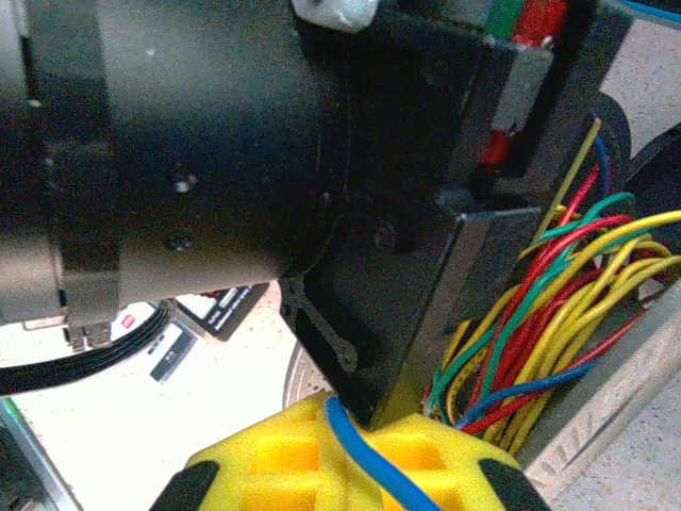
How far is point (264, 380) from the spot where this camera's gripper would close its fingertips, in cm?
27.4

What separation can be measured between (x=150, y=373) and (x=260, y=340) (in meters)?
0.10

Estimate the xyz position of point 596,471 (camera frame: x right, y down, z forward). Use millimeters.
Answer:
(175, 145, 283)

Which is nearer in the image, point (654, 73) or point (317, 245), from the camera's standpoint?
point (317, 245)

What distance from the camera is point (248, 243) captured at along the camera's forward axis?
6.2cm

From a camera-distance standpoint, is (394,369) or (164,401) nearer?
(394,369)

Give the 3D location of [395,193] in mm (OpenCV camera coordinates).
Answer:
(7, -9, 57)

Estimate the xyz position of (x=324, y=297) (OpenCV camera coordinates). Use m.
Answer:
(-0.003, 0.007, 0.077)

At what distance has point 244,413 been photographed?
0.34 meters

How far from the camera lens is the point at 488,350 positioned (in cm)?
14.3

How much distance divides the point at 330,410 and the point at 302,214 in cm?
3.3

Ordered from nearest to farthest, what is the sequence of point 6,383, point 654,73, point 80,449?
1. point 6,383
2. point 80,449
3. point 654,73

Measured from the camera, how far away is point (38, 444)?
1.182 ft

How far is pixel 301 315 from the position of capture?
0.279 ft

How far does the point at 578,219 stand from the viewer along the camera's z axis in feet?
0.47

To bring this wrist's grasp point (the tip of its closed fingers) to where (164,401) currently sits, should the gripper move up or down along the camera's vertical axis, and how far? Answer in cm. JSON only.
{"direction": "down", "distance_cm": 8.8}

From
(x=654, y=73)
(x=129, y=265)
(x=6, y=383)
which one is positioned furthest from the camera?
(x=654, y=73)

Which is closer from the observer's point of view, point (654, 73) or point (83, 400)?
point (83, 400)

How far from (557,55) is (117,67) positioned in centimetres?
5.0

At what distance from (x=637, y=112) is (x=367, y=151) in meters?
0.45

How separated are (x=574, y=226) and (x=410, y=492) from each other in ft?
0.38

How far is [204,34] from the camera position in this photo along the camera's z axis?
0.05 m

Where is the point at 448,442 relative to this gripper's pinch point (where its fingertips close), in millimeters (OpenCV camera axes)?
(16, -5, -25)

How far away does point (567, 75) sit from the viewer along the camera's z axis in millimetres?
48

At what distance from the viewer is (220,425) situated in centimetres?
34.0

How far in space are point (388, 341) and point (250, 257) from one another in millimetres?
25

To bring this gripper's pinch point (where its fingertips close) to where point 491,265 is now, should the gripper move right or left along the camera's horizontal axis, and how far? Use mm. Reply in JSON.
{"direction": "right", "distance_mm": 19}
